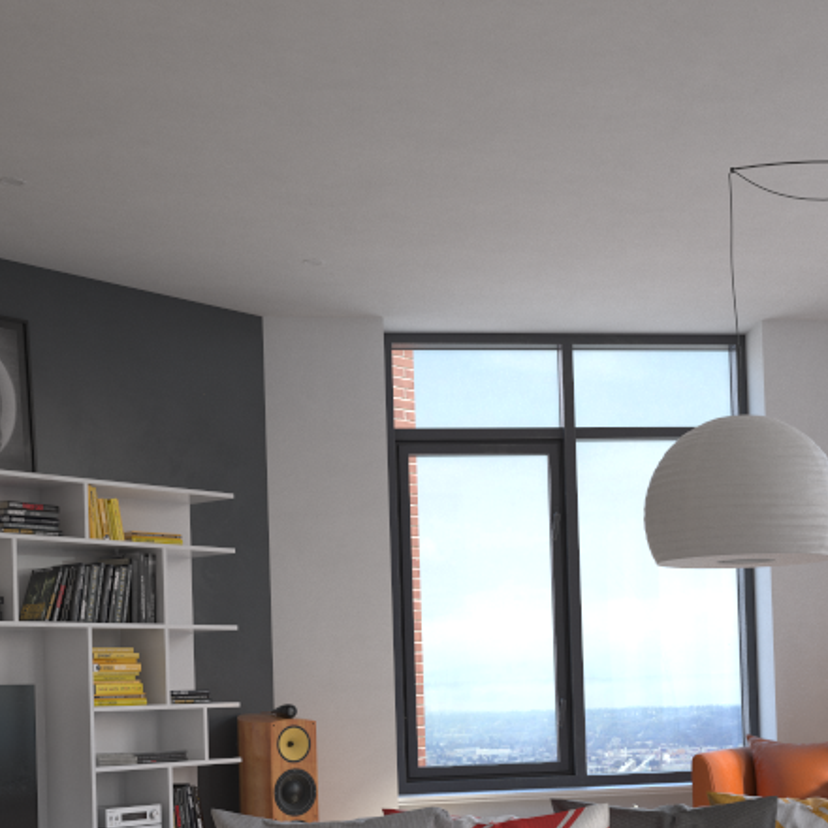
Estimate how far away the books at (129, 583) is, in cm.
728.5
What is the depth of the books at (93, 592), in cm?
704.4
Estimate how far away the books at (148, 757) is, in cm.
730.2
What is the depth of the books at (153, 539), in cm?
734.1
